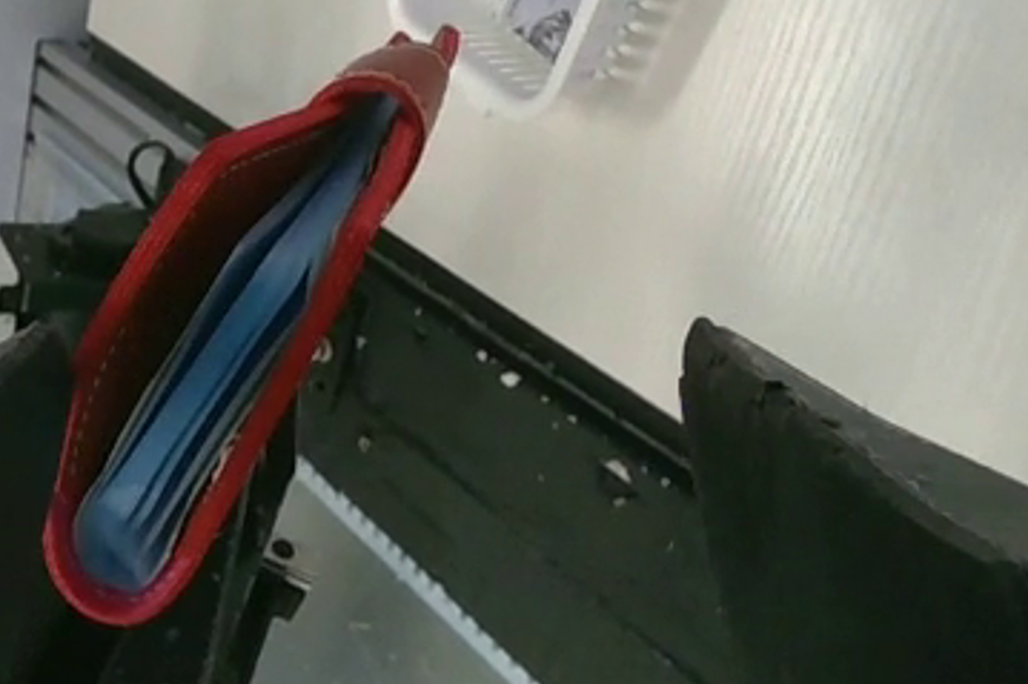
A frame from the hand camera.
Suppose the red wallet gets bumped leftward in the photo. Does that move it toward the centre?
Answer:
No
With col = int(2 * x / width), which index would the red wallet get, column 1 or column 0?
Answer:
Column 0
